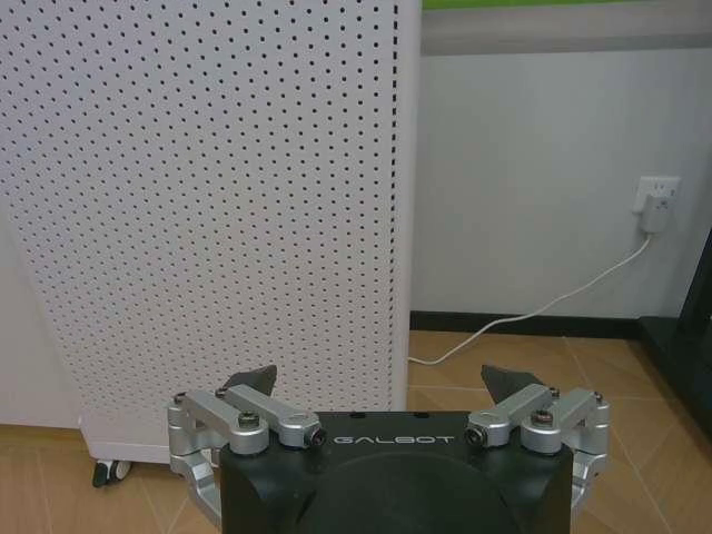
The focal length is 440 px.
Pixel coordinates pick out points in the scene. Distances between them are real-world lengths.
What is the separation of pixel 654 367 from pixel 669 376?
0.121 m

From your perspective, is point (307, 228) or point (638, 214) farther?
point (638, 214)

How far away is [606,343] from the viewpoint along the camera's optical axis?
45.17 inches

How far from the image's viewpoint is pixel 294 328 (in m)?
0.609

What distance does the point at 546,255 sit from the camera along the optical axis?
1090 millimetres

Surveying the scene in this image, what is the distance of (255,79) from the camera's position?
0.470m

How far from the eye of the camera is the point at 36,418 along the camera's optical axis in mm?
797

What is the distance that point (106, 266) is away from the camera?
0.594 meters

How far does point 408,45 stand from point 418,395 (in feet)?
2.444

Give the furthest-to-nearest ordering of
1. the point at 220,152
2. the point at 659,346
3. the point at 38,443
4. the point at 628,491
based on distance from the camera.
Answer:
the point at 659,346, the point at 38,443, the point at 628,491, the point at 220,152

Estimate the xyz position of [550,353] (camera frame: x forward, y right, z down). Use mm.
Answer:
(1118, 490, 203)

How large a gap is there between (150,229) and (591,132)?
0.906 metres

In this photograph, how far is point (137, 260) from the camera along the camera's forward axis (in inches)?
23.02

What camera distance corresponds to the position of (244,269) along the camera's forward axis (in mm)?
575

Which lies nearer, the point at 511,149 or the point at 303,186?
the point at 303,186

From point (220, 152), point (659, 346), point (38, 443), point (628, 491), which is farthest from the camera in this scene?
point (659, 346)

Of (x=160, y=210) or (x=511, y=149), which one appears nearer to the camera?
(x=160, y=210)

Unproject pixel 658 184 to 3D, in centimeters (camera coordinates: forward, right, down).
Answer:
(97.7, 67.3, -20.2)

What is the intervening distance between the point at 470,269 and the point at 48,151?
90.8cm

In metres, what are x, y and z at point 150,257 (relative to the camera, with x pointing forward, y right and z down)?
(0.581, -0.277, -0.022)

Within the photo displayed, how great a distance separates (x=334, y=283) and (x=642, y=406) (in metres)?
0.796

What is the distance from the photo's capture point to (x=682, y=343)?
3.256 ft

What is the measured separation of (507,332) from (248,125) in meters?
0.936
